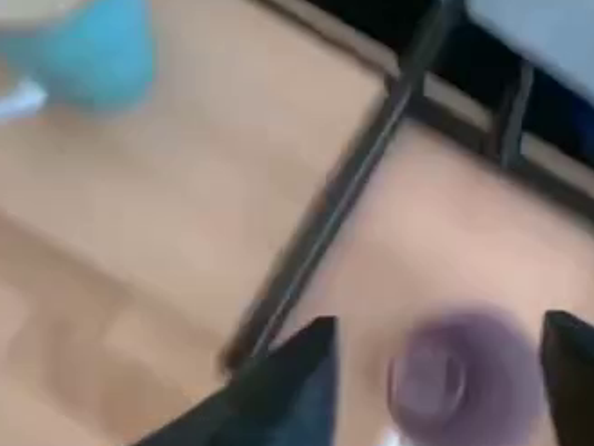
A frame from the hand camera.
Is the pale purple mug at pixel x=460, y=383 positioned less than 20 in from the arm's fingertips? Yes.
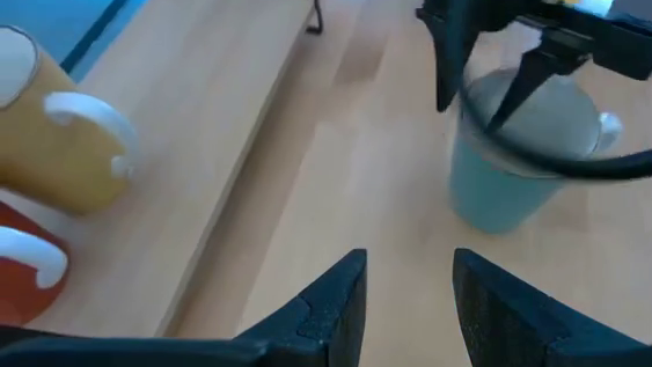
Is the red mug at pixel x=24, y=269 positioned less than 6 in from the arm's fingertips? No.
